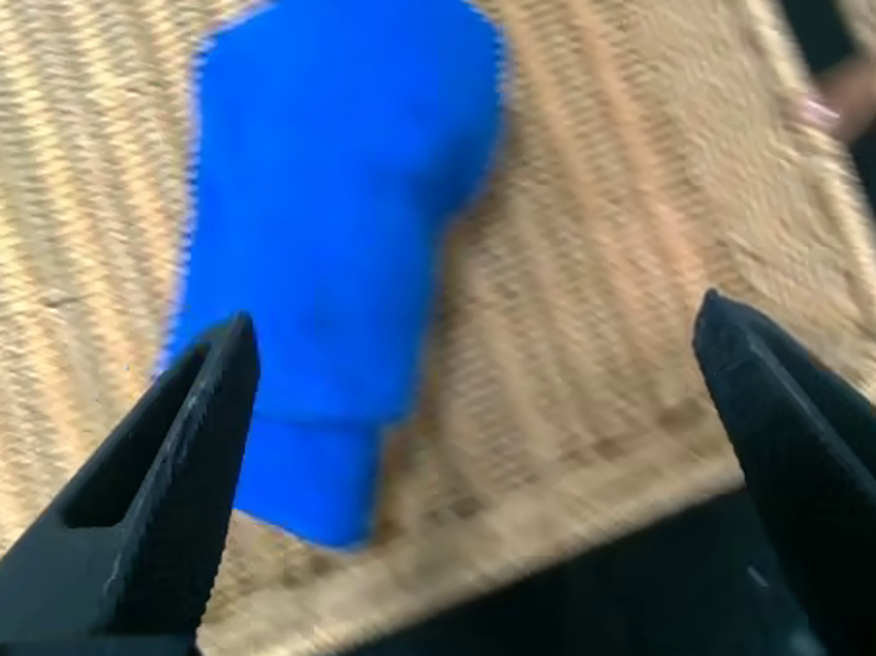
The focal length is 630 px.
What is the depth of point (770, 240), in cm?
23.8
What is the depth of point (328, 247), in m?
0.20
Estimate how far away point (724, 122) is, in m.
0.24
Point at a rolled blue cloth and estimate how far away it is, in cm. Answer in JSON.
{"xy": [342, 213], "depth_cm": 20.1}
